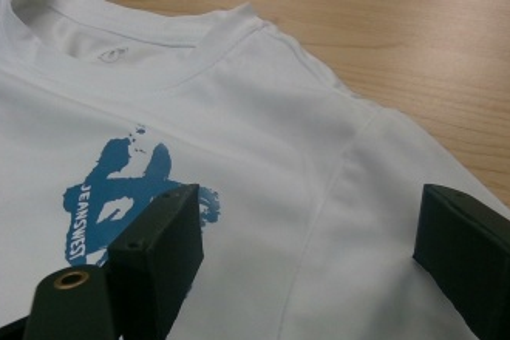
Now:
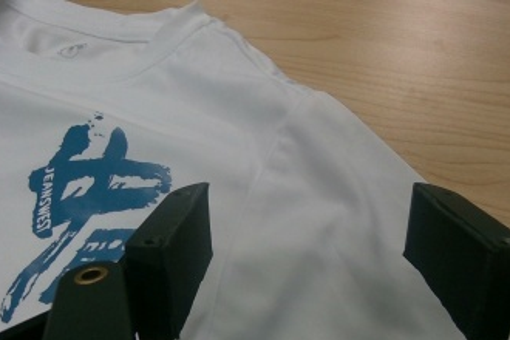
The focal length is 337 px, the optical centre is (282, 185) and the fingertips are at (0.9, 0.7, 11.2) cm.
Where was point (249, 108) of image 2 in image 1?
[308, 126]
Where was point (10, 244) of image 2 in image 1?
[40, 272]
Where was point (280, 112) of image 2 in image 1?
[346, 132]
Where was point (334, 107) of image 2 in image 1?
[409, 128]
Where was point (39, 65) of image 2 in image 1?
[78, 70]
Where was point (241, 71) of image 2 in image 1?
[299, 83]
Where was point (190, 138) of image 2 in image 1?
[242, 158]
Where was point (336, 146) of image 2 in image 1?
[411, 174]
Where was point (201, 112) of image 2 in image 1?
[254, 128]
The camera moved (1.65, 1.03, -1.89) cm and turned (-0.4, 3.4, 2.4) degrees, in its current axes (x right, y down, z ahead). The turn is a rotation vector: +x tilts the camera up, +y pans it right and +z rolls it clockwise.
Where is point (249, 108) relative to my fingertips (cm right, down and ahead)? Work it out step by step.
Match in image 1: (308, 126)
Lens distortion: small
Corrected for the turn = (308, 126) rotated by (0.4, -3.4, -2.4) degrees = (285, 123)
Shift in x = 285 - 249 = 36 px
Pixels from centre = 285 - 282 = 3 px
Depth = (focal length * move right - pixels from centre * move ahead) / shift = (337 * 1.65 - 3 * (-1.89)) / 36 = (556.05 - (-5.67)) / 36 = 561.72 / 36 = 15.6 cm
Right of the camera = (x - centre x) * depth / focal length = (249 - 282) * 15.6 / 337 = -1.5 cm
Down from the camera = (y - centre y) * depth / focal length = (108 - 185) * 15.6 / 337 = -3.6 cm
Offset = (right, down, depth) - fingertips = (-1.5, -3.6, 15.6) - (0.9, 0.7, 11.2) = (-2.4, -4.3, 4.4) cm
Would the fingertips close on that exact spot? no
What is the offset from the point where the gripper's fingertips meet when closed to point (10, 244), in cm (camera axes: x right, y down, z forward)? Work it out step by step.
Match in image 1: (40, 272)
Lens distortion: small
Corrected for the turn = (40, 272) rotated by (0.4, -3.4, -2.4) degrees = (13, 284)
Shift in y = 284 - 244 = 40 px
Pixels from centre = 284 - 185 = 99 px
Depth = (focal length * move down - pixels from centre * move ahead) / shift = (337 * 1.03 - 99 * (-1.89)) / 40 = (347.11 - (-187.11)) / 40 = 534.22 / 40 = 13.4 cm
Right of the camera ≈ -11.0 cm
Down from the camera ≈ 2.4 cm
Offset = (right, down, depth) - fingertips = (-11.0, 2.4, 13.4) - (0.9, 0.7, 11.2) = (-11.9, 1.7, 2.2) cm
Would the fingertips close on that exact spot? no
